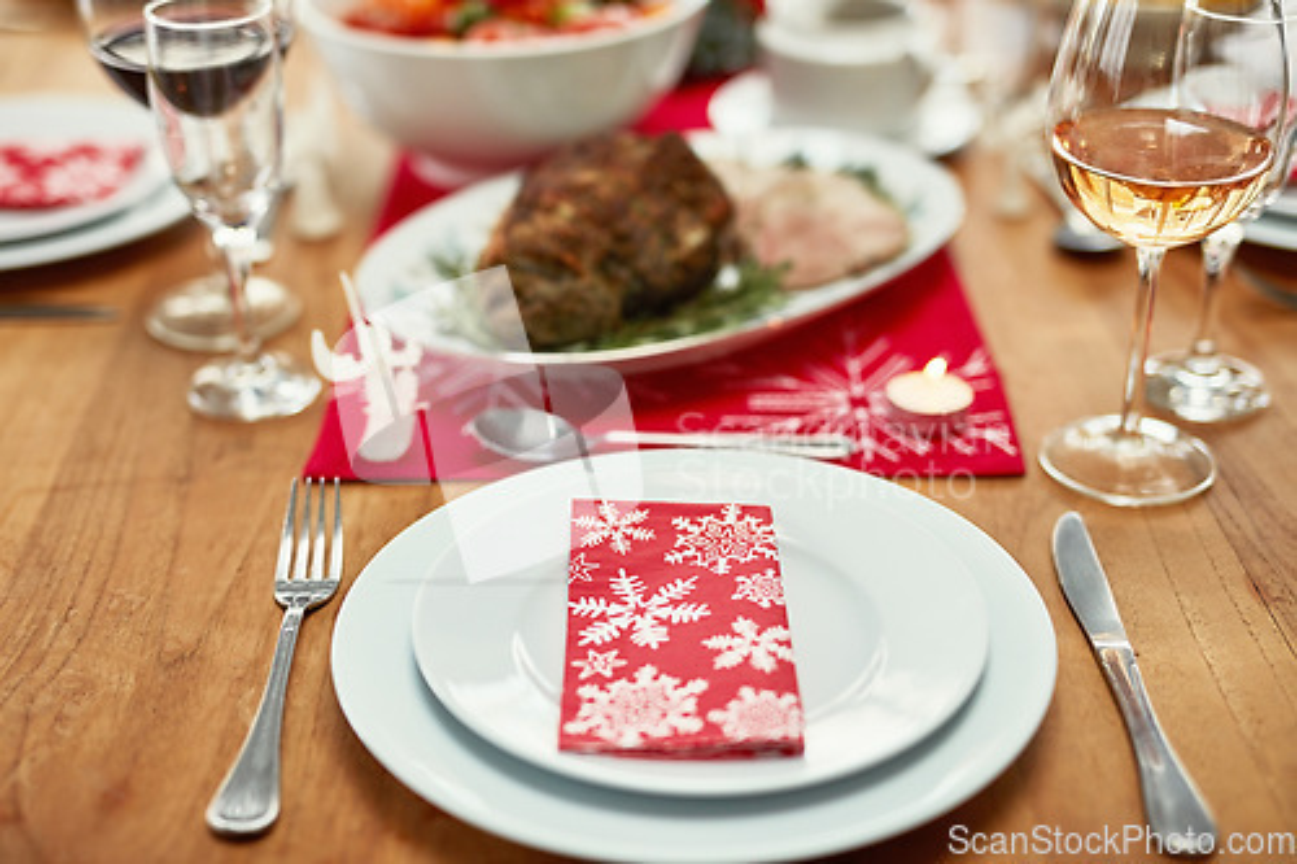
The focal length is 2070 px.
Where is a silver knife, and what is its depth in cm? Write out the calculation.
Pixel: (1132, 696)
Opposite edges: (1059, 520), (1194, 854)
Size in the image = sqrt((1194 - 1059)^2 + (854 - 520)^2) = 360 px
Actual size: about 14.1 cm
Depth = focal length * actual size / size in the image = 2070 * 14.1 / 360 = 81.1 cm
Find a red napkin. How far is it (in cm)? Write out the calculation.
Pixel: (678, 634)
Opposite edges: (642, 502), (712, 756)
Size in the image = sqrt((712 - 642)^2 + (756 - 502)^2) = 263 px
Actual size: about 10.4 cm
Depth = focal length * actual size / size in the image = 2070 * 10.4 / 263 = 81.9 cm
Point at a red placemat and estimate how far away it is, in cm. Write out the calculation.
Pixel: (699, 393)
Opposite edges: (330, 403), (994, 367)
Size in the image = sqrt((994 - 330)^2 + (403 - 367)^2) = 665 px
Actual size: about 34.0 cm
Depth = focal length * actual size / size in the image = 2070 * 34.0 / 665 = 105.8 cm
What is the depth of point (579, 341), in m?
1.093
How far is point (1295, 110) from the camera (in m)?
0.926
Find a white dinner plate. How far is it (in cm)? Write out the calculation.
Pixel: (691, 821)
Opposite edges: (338, 696), (1049, 691)
Size in the image = sqrt((1049 - 338)^2 + (696 - 691)^2) = 711 px
Actual size: about 26.1 cm
Depth = focal length * actual size / size in the image = 2070 * 26.1 / 711 = 76.0 cm
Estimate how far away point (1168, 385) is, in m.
1.072
